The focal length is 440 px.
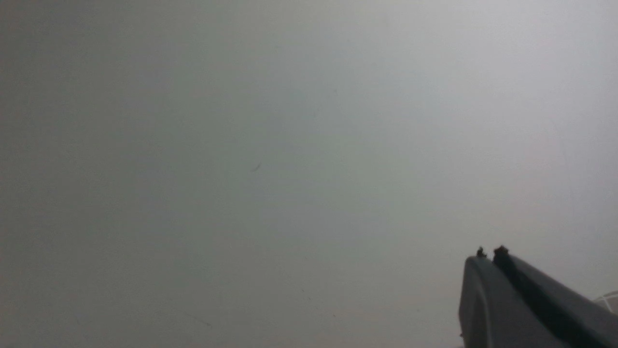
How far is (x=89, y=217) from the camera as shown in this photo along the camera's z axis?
647 mm

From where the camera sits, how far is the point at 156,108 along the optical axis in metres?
0.64

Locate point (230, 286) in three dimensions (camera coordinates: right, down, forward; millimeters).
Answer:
(-135, 161, 675)

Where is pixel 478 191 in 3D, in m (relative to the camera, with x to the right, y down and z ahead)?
(0.253, 0.014, 0.692)

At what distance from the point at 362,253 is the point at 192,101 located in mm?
345

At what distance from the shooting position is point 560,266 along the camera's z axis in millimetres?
719

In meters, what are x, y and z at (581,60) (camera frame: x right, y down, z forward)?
(0.410, -0.189, 0.685)

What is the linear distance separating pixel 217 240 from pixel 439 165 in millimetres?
361

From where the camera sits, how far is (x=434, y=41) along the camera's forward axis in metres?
0.67

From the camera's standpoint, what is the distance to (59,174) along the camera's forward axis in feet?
2.09

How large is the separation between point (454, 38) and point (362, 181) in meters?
0.26

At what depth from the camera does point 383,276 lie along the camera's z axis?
0.69 metres

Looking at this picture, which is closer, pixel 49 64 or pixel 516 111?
pixel 49 64

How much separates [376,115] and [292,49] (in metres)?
0.16

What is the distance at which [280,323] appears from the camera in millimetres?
687

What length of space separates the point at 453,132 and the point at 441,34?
0.15m

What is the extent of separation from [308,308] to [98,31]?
1.684ft

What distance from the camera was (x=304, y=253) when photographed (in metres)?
0.68

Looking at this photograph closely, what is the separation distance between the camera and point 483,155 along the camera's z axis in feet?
2.25
